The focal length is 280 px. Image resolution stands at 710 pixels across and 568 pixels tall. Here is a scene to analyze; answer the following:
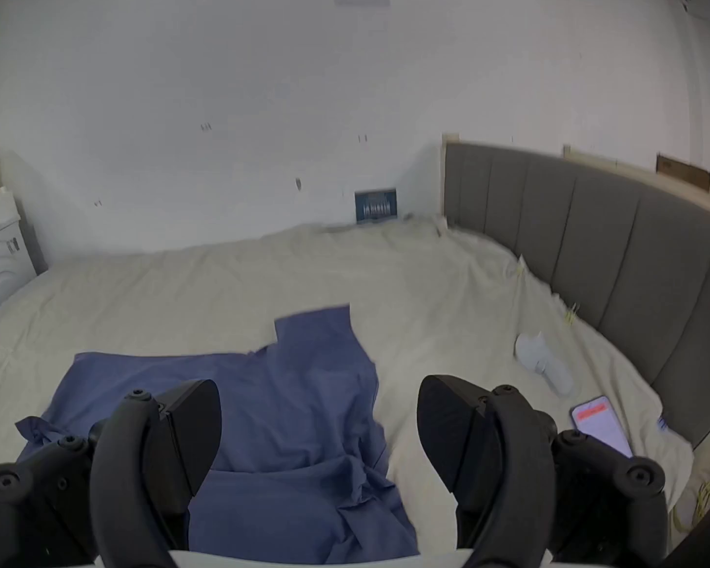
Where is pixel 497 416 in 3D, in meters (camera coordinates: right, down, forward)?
(0.042, 0.039, 0.070)

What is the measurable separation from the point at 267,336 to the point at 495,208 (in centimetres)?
68.0

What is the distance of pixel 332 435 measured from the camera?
32.8 cm

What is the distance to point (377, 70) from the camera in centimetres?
85.1

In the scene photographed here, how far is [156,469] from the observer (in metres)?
0.05

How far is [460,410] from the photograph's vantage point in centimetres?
8.6

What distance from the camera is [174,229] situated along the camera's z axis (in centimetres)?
100.8

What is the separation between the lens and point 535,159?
523mm

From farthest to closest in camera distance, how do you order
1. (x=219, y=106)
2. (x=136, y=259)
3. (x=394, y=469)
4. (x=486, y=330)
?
(x=136, y=259) > (x=219, y=106) > (x=486, y=330) > (x=394, y=469)

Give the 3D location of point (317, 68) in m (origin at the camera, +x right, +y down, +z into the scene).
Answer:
(-0.117, -0.798, 0.815)

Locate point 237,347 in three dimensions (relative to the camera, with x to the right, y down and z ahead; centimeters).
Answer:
(-21.7, 12.3, 48.1)

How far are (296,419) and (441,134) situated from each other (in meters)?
1.08

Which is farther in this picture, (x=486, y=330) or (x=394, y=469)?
(x=486, y=330)

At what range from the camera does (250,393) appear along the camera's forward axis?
0.39 metres

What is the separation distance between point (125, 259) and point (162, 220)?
23.8 cm

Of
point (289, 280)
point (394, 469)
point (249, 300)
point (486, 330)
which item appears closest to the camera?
point (394, 469)

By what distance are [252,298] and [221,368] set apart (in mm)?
226

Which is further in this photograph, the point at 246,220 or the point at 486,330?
the point at 246,220

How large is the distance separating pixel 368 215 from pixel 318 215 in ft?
0.69

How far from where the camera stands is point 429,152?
1.04 metres

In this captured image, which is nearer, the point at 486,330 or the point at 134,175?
the point at 486,330

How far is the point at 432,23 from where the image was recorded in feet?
2.50

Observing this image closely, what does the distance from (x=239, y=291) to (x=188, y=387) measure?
1.994 ft
